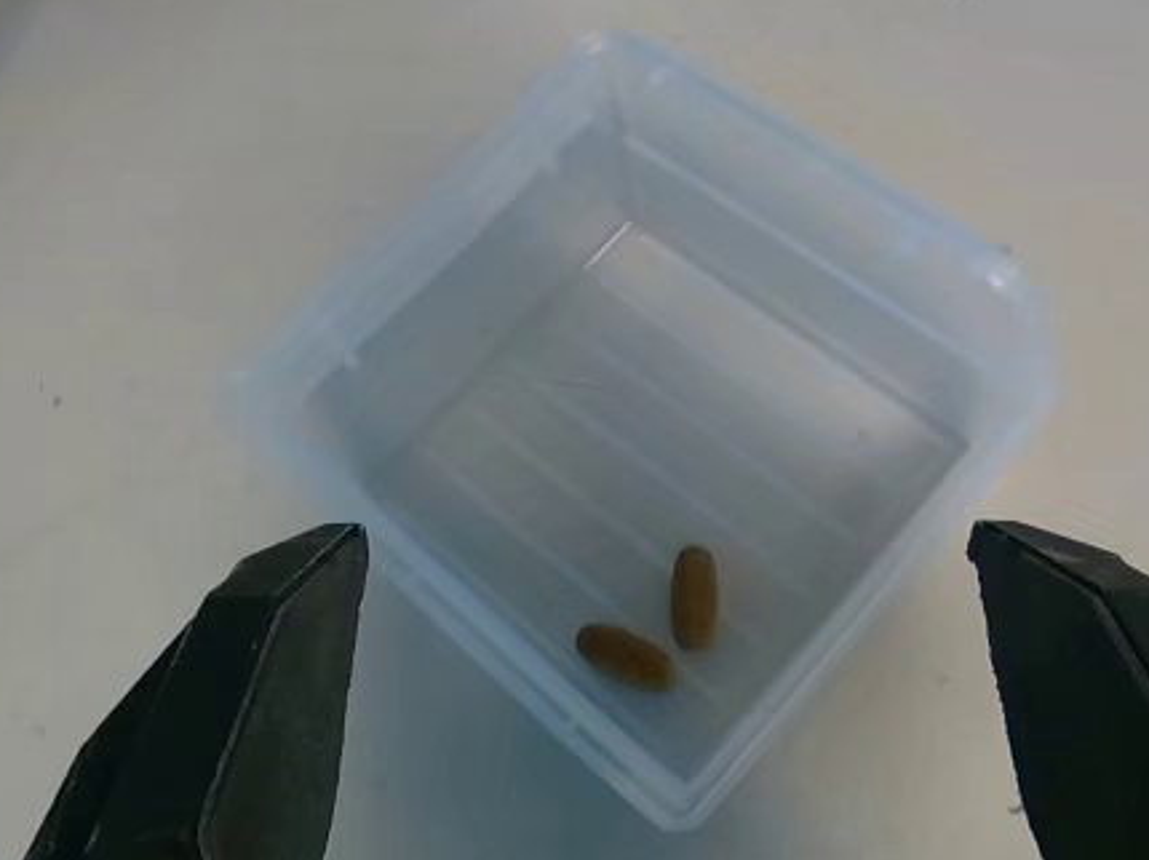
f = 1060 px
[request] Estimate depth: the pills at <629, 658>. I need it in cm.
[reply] about 18.0 centimeters
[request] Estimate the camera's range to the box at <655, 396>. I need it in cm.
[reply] about 20.8 centimeters
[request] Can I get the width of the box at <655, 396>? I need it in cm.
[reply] about 11.1 centimeters
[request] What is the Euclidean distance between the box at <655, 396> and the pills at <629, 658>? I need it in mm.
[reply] about 55 millimeters
